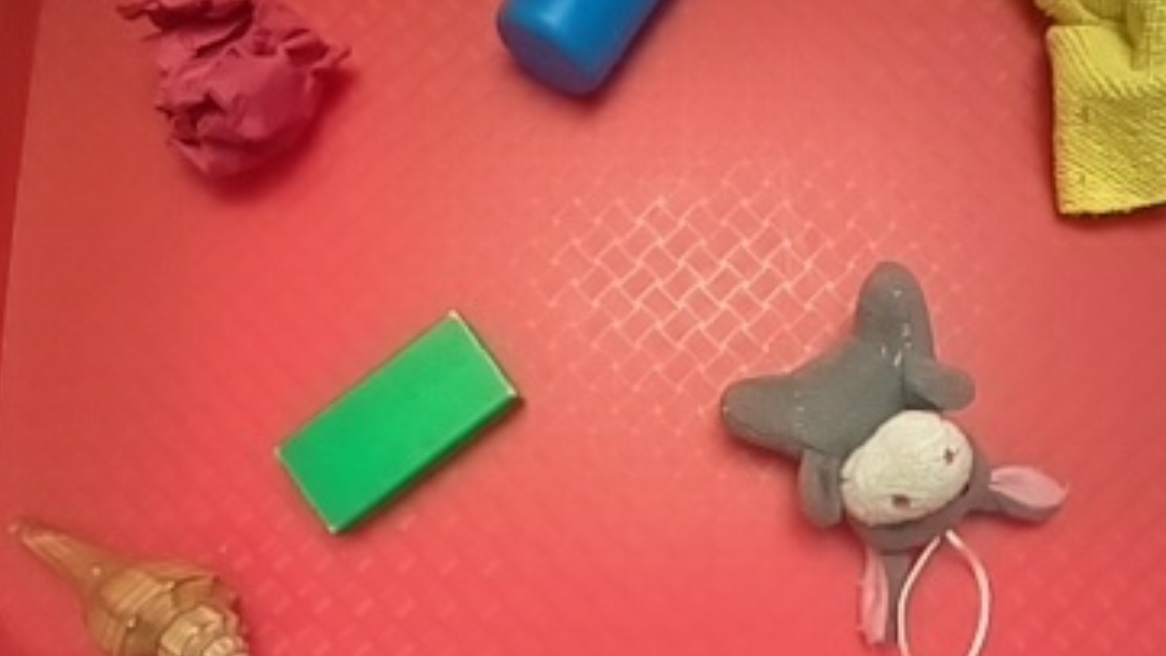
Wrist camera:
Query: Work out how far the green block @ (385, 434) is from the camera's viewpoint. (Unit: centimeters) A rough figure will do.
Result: 29 centimeters.
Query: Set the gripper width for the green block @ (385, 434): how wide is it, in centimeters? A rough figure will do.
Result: 3 centimeters.
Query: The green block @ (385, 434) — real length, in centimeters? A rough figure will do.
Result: 6 centimeters.
